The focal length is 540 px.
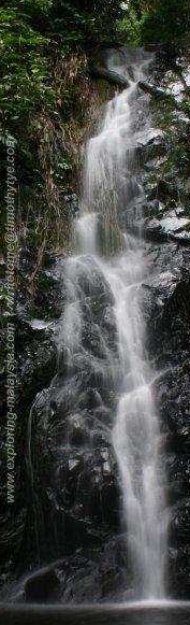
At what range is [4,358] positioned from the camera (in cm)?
608

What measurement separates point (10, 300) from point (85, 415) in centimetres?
178

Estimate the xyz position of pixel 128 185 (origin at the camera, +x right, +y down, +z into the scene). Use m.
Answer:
(0.51, -1.94, 8.23)

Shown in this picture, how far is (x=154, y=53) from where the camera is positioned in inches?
433

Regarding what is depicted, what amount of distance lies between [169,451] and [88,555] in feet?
4.08

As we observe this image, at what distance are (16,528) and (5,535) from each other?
118mm

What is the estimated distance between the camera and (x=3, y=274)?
265 inches

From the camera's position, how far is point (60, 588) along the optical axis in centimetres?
463

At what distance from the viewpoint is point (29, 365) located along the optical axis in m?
6.01

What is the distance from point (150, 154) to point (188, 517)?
561 centimetres

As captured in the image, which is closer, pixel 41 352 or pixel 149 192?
pixel 41 352

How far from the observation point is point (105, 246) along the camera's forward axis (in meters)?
7.68

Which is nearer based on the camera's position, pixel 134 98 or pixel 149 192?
pixel 149 192

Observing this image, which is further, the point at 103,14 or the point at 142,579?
the point at 103,14

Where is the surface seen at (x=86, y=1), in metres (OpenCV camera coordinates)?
(-0.18, -6.64, 11.49)

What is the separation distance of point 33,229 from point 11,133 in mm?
1421

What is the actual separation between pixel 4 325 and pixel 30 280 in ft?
2.50

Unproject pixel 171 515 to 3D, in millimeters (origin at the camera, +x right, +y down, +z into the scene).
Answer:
(698, 1858, 4949)

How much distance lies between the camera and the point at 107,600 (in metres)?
4.48

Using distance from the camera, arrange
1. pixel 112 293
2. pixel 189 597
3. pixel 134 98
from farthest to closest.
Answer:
pixel 134 98
pixel 112 293
pixel 189 597

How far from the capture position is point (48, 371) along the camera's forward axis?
19.6 ft

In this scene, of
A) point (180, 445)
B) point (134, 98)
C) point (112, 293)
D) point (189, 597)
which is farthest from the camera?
point (134, 98)

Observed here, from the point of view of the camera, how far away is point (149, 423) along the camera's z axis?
5589mm
